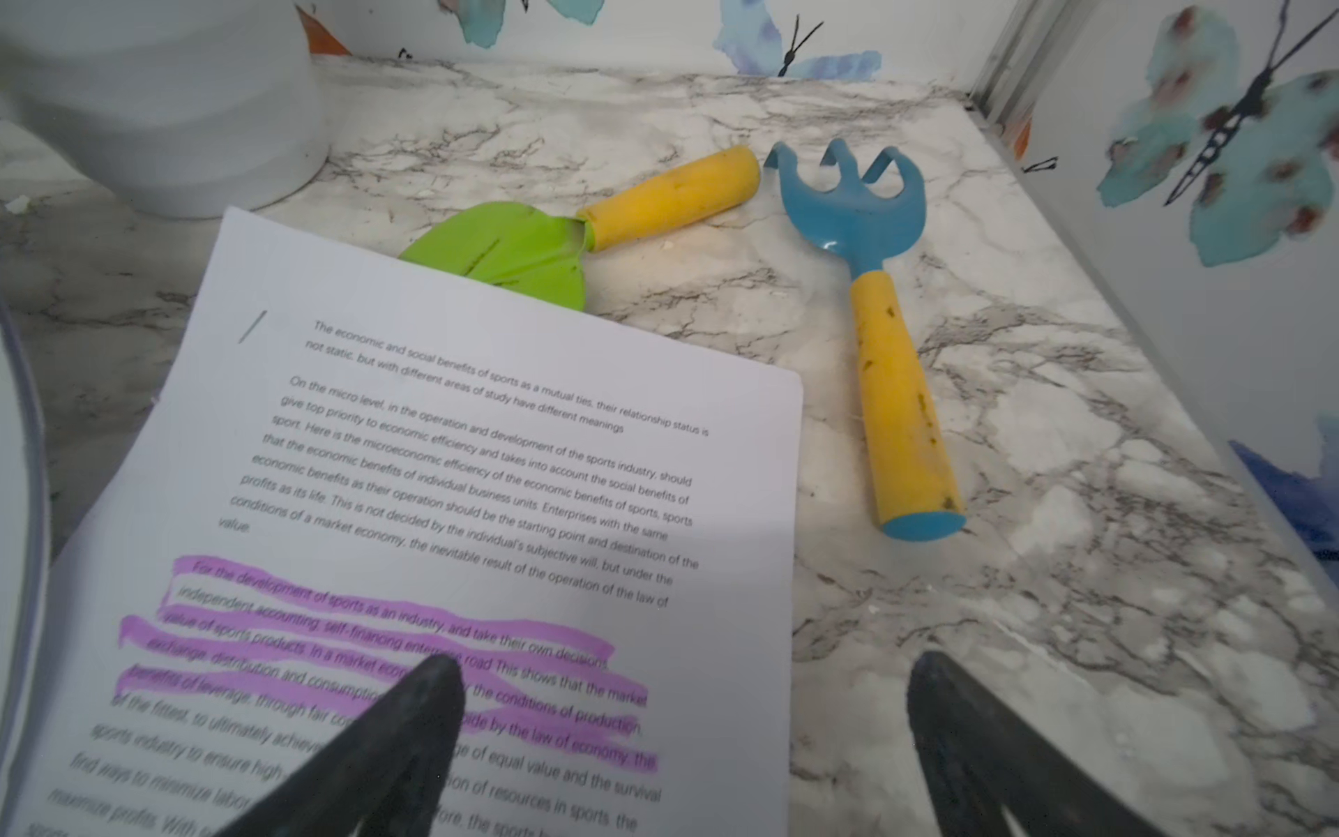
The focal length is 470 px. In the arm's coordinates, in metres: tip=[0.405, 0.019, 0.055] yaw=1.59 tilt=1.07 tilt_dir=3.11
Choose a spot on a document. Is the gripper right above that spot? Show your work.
Document: pixel (429, 463)
Spot straight below the gripper: (660, 704)
Error right in the image ≈ -0.081 m
Error up in the image ≈ 0.065 m
Image right, in the arm's axes = (cos(yaw), sin(yaw)) = (cos(1.59), sin(1.59)) = (-0.019, 1.000)
Image up, in the arm's axes = (-sin(yaw), cos(yaw)) = (-1.000, -0.019)
Move = error right × image right + error up × image up = -0.081 × (-0.019, 1.000) + 0.065 × (-1.000, -0.019) = (-0.063, -0.082) m
New position = tip + move = (0.405, 0.019) + (-0.063, -0.082) = (0.342, -0.063) m
Length of the move = √((-0.063)² + (-0.082)²) = 0.103 m
Lined up (within 0.02 m)? 0.103 ≥ 0.02, so no
